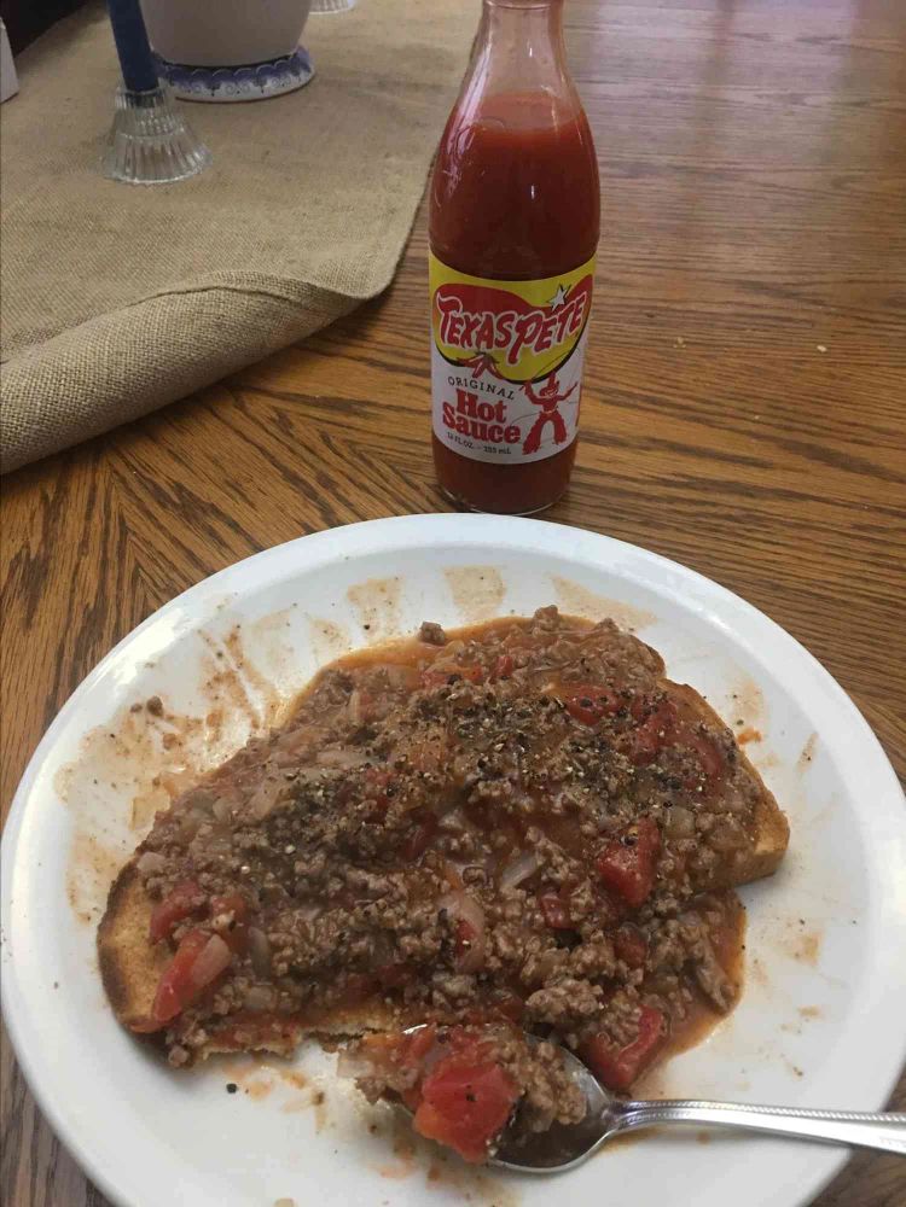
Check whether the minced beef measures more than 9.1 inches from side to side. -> no
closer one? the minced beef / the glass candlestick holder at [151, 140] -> the minced beef
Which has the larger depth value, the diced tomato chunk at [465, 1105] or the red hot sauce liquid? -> the red hot sauce liquid
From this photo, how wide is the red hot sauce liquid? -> 2 inches
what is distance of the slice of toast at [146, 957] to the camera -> 14 inches
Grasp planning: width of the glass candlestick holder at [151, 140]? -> 2 inches
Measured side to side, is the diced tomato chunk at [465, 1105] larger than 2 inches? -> no
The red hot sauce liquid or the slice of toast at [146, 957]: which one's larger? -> the slice of toast
